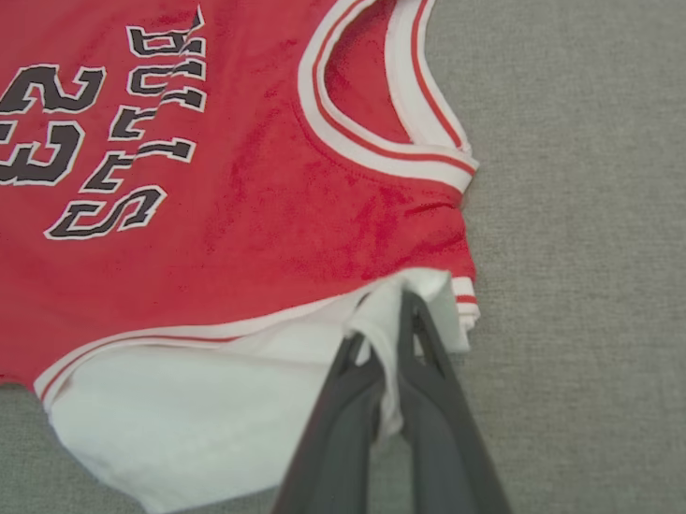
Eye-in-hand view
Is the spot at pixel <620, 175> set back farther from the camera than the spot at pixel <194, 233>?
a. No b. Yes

a

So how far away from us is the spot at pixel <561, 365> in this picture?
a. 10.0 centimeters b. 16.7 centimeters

b

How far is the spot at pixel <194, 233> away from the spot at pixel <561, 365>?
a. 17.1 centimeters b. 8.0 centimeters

a

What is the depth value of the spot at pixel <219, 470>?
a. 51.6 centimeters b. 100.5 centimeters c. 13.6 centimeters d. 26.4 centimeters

c

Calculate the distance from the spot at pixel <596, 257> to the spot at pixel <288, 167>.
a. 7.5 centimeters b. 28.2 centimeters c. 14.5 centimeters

c

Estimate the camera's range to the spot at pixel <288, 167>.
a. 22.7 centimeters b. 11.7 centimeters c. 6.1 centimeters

a

